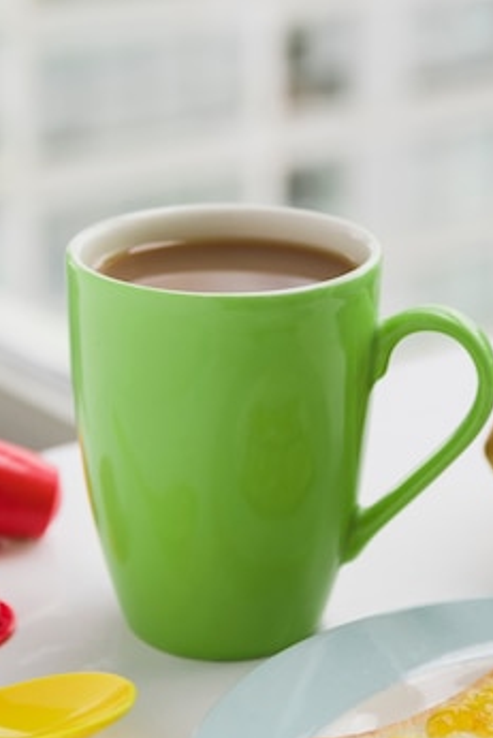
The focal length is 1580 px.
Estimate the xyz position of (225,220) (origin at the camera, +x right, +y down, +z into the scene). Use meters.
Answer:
(-0.01, -0.06, 0.59)

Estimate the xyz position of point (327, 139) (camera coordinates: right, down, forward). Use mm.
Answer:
(558, -1578, 10786)

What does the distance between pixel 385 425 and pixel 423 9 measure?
9800mm

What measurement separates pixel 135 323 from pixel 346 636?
127 millimetres

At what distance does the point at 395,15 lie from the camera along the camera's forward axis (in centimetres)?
1012

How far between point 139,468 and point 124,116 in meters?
10.2

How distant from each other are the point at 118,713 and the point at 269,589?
0.23 ft

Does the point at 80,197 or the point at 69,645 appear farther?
the point at 80,197

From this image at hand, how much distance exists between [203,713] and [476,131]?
11364 millimetres

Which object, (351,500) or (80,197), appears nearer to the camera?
(351,500)

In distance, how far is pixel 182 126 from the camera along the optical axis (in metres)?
10.6

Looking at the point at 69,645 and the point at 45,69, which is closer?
the point at 69,645

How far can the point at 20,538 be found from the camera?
65 centimetres

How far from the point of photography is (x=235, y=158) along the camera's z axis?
11.2m

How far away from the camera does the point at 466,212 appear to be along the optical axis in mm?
13027

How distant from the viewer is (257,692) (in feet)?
1.64

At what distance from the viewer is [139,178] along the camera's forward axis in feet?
37.1

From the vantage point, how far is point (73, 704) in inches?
20.2

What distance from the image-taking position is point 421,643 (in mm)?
537

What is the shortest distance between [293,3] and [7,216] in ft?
7.56

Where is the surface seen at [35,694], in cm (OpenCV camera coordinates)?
(-7, 10, 52)
